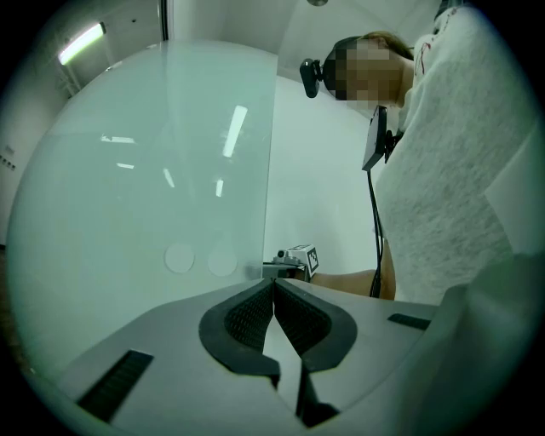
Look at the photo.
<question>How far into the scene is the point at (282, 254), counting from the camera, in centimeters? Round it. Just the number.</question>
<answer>32</answer>
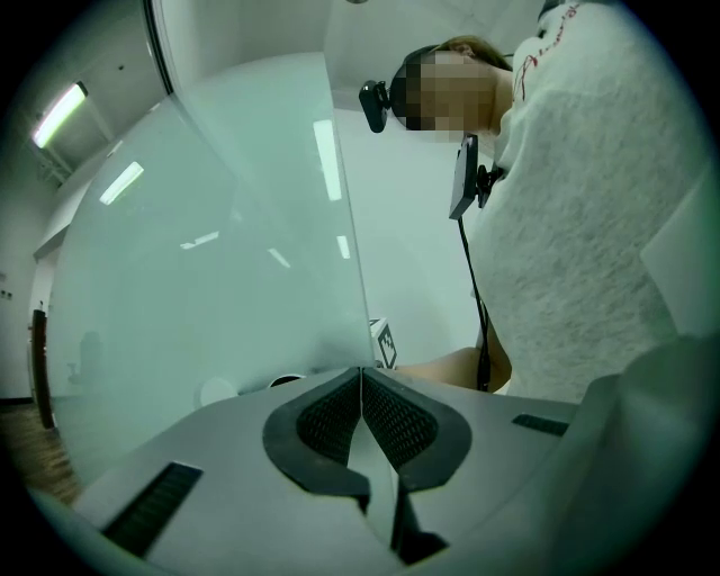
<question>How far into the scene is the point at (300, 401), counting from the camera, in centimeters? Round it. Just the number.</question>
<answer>7</answer>
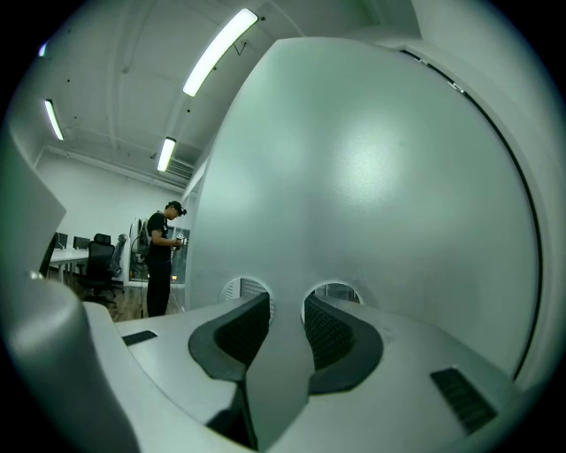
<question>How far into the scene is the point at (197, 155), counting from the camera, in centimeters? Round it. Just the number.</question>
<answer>294</answer>
